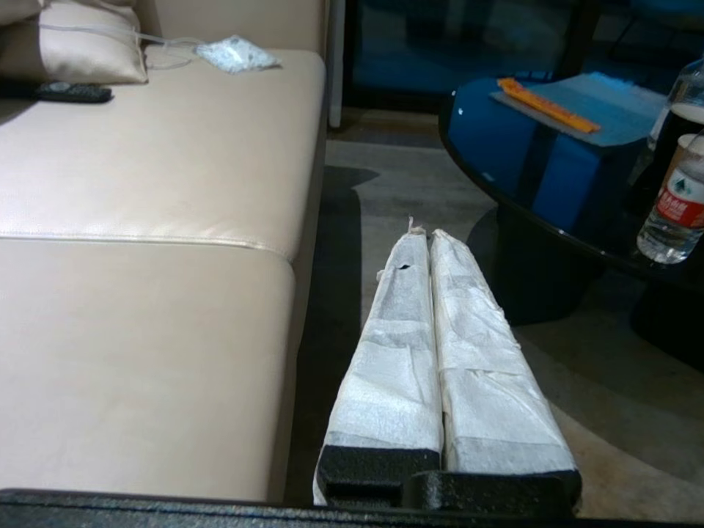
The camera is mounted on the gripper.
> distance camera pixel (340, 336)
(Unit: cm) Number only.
106
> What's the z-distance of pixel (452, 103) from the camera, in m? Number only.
1.01
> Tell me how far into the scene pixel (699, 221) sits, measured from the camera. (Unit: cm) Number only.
55
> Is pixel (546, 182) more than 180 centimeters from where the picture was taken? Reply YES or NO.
NO
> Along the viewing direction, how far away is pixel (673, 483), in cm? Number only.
80
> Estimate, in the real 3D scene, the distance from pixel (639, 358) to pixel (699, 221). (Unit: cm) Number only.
60
